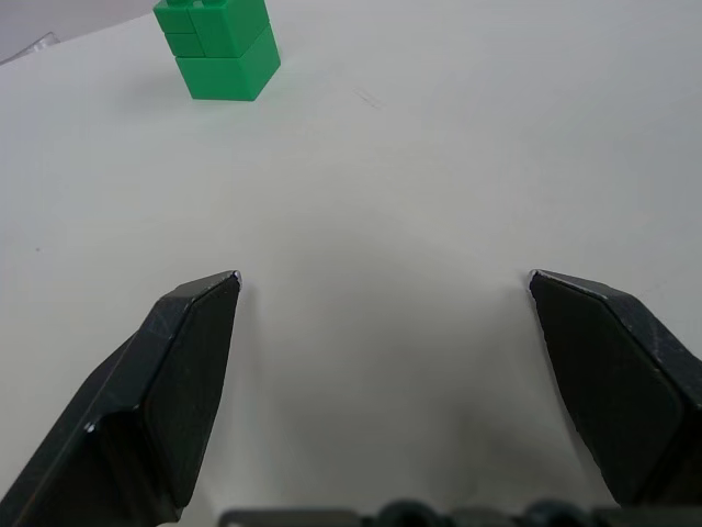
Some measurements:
what is distance between point x=162, y=399 and point x=227, y=491
(Unit: millimetres)
Answer: 32 millimeters
Do you think point x=320, y=309 or point x=641, y=501 is closer to the camera?
Answer: point x=641, y=501
What's the range from the camera to point x=162, y=399 in millimetres?
Answer: 62 millimeters
Camera distance of point x=216, y=99 in millimetres?
Answer: 189 millimeters
How far is point x=273, y=74 from me, looking through this camera in millimetres?
Answer: 199 millimeters
